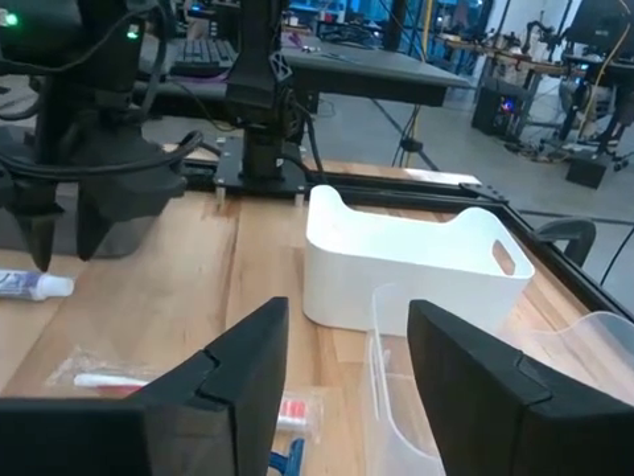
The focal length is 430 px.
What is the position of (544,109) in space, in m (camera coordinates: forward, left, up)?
(3.926, -2.089, 1.181)

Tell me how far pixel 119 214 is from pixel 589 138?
14.382 ft

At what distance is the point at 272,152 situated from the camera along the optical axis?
0.578 meters

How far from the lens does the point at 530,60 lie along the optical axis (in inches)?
142.55

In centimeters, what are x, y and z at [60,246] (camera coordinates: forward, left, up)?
(41.9, 25.1, -0.8)

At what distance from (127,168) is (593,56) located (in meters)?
4.314

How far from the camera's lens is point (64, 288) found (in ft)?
1.225

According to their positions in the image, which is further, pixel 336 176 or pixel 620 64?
pixel 620 64

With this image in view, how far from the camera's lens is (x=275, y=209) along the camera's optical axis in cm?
57.5

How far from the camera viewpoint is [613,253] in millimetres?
2526

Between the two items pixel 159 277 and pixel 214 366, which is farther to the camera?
pixel 159 277

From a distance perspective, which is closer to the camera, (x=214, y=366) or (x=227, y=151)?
(x=214, y=366)

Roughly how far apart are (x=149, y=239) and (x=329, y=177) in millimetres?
283

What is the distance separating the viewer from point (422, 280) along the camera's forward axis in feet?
1.139

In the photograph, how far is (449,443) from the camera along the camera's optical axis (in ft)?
0.270

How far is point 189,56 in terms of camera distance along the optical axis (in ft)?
3.081

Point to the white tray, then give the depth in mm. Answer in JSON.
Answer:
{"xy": [412, 265], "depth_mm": 340}

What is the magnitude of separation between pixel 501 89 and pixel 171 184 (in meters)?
4.419
